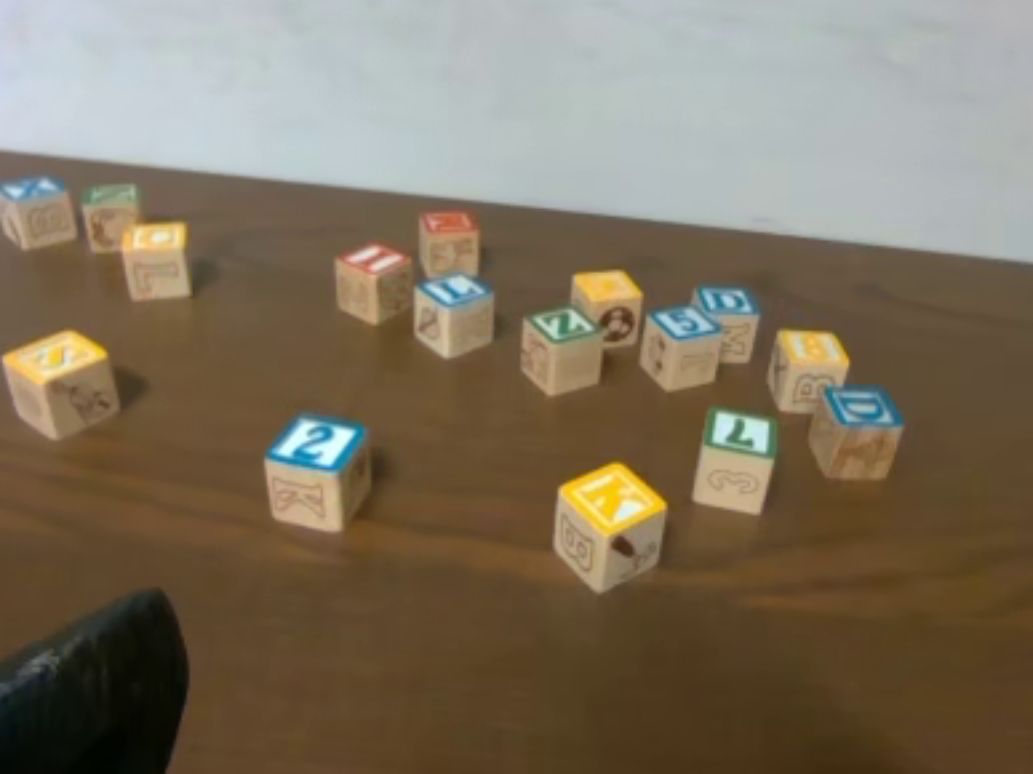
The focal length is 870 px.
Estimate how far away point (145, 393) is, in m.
0.394
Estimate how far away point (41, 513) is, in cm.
32.6
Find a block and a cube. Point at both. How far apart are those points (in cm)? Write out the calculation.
Block: at (609, 511), depth ≈ 31.5 cm
Cube: at (318, 455), depth ≈ 32.4 cm
Difference in the image plane ≈ 11.0 cm
Depth difference = 32.4 - 31.5 = 0.9 cm
Total distance = √(difference in the image plane² + depth difference²) = √(11.0² + 0.9²) = 11.0 cm
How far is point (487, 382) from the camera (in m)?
0.428
